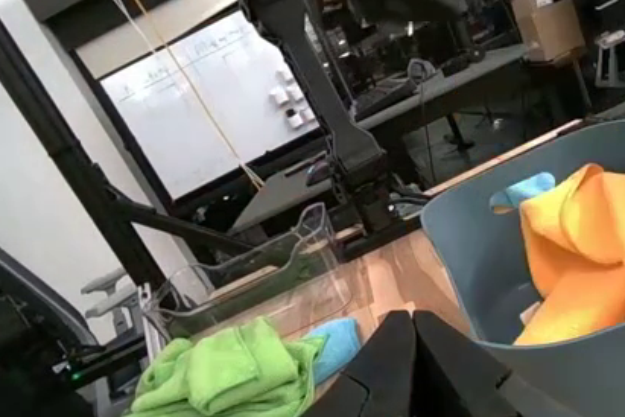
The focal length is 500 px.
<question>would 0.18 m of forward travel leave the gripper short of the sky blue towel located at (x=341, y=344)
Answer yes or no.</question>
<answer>Yes</answer>
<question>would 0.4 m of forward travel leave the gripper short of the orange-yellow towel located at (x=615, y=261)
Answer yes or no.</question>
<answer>No</answer>
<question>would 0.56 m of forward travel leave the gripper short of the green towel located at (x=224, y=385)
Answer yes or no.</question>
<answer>No</answer>
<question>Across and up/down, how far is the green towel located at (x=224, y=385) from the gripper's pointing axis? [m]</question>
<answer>Aligning the claw with the green towel located at (x=224, y=385) in the end effector's frame takes 0.142 m left and 0.214 m down.</answer>
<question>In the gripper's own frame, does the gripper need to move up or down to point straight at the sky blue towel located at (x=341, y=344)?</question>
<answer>In the end effector's frame, the vertical direction toward the sky blue towel located at (x=341, y=344) is down.</answer>
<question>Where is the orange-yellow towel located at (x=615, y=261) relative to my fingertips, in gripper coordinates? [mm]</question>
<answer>Move the gripper 164 mm right, 76 mm down and 230 mm forward.</answer>
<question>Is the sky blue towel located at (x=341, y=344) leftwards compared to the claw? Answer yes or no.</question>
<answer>Yes</answer>
